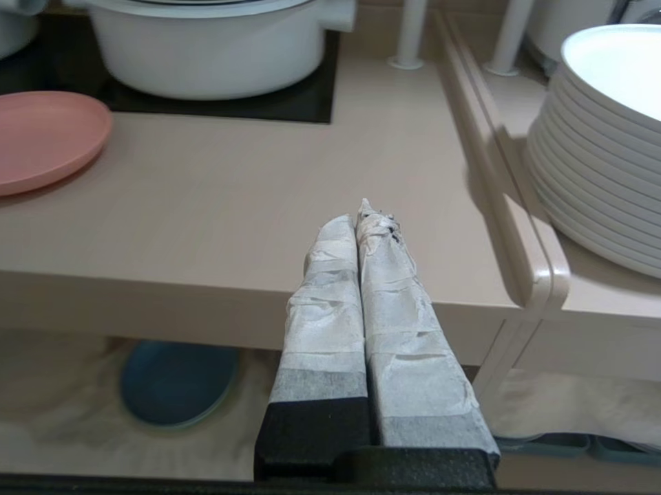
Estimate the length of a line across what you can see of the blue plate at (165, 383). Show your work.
Physical span ≈ 17.7 cm
Edges: (120, 380), (229, 389)
Span in pixels = sqrt((229 - 120)^2 + (389 - 380)^2) = 109 px
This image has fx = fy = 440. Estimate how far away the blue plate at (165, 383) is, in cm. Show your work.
Depth = focal length * physical span / span in pixels = 440 * 17.7 / 109 = 71.4 cm
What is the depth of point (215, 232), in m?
0.371
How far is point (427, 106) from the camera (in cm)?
54.6
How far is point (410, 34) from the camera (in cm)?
61.8
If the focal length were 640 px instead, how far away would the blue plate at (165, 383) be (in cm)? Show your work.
Depth = focal length * physical span / span in pixels = 640 * 17.7 / 109 = 103.9 cm
